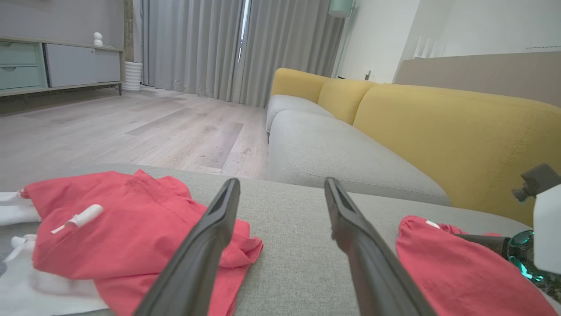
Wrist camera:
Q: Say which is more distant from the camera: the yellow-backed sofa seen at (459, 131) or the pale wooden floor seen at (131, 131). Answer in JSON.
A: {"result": "pale wooden floor"}
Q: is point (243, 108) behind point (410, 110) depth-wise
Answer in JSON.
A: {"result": true}
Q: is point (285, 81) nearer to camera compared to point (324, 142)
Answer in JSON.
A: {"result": false}
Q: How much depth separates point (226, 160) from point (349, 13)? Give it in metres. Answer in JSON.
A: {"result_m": 1.30}
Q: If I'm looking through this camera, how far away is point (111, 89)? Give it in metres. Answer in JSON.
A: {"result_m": 2.56}
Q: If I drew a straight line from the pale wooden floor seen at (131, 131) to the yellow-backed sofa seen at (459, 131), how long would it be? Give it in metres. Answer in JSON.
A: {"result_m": 1.84}
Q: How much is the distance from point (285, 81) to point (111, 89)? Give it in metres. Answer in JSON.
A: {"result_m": 2.15}
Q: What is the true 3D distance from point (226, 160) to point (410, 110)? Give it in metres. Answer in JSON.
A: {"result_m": 1.05}
